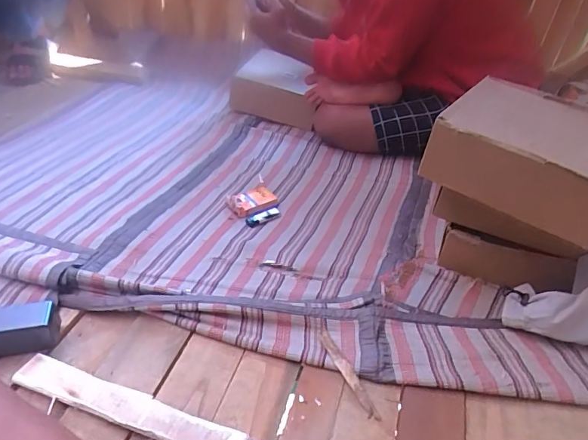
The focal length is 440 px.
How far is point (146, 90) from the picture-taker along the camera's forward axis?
49.60 inches

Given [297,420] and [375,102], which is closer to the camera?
[297,420]

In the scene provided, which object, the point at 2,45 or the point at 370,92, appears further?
the point at 2,45

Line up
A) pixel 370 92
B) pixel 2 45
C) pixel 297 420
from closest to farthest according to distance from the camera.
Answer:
pixel 297 420 < pixel 370 92 < pixel 2 45

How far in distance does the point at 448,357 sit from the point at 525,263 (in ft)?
0.76

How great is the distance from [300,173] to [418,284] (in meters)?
0.43

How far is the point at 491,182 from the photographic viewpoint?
0.63 m

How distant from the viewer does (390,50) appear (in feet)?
3.42

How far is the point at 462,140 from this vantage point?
631 mm

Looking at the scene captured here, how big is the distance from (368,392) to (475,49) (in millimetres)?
896

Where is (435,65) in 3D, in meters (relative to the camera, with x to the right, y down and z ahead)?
(0.351, -0.383, 1.092)

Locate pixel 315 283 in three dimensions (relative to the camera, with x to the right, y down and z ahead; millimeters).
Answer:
(37, 113, 782)

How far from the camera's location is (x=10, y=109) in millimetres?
1215

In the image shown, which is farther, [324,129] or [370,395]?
[324,129]

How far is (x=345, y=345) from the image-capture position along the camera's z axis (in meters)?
0.67

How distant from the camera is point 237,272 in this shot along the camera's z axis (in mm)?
782

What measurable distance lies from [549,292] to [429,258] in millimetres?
228

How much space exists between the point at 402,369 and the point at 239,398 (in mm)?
237

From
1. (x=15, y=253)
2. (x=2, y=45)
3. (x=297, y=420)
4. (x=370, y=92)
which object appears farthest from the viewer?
(x=2, y=45)

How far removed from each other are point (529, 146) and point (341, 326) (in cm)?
38.5

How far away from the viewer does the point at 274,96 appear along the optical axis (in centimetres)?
124.0

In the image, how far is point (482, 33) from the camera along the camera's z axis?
1.09 meters

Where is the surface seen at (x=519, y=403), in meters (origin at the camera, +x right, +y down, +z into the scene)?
(0.315, 0.256, 0.614)
